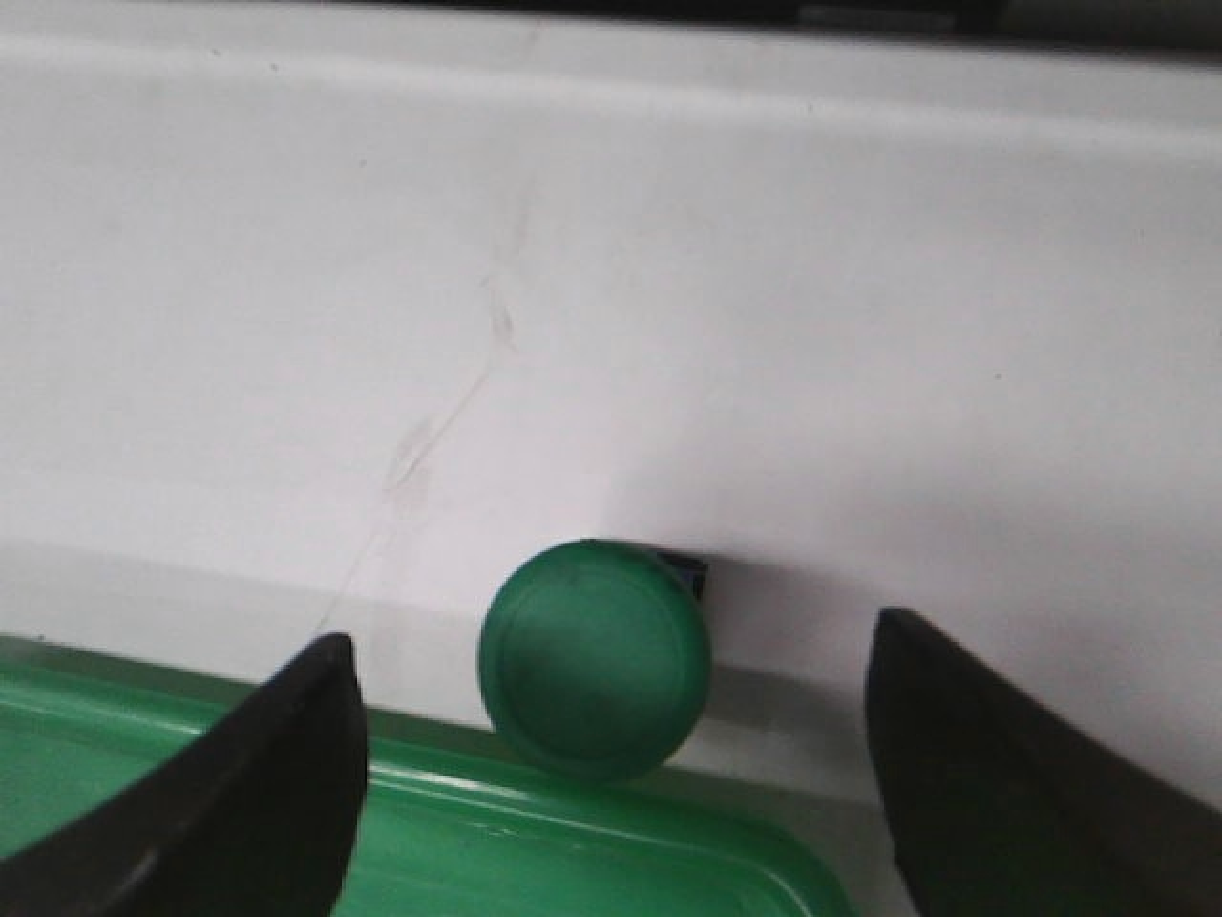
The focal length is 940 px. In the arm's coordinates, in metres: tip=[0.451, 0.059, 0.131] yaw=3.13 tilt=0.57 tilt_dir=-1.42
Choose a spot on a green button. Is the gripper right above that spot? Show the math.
Green button: at (592, 640)
Going straight down, the gripper lands at: (651, 679)
Error right in the picture ~ -0.009 m
Error up in the picture ~ 0.006 m
Picture right, in the arm's axes = (cos(yaw), sin(yaw)) = (cos(3.13), sin(3.13)) = (-1.000, 0.012)
Picture up, in the arm's axes = (-sin(yaw), cos(yaw)) = (-0.012, -1.000)
Move = error right * picture right + error up * picture up = -0.009 * (-1.000, 0.012) + 0.006 * (-0.012, -1.000) = (0.009, -0.006) m
New position = tip + move = (0.451, 0.059) + (0.009, -0.006) = (0.460, 0.053) m
Distance to move = sqrt(0.009**2 + (-0.006)**2) = 0.011 m
Lined up (within 0.02 m)? 0.011 < 0.02, so yes
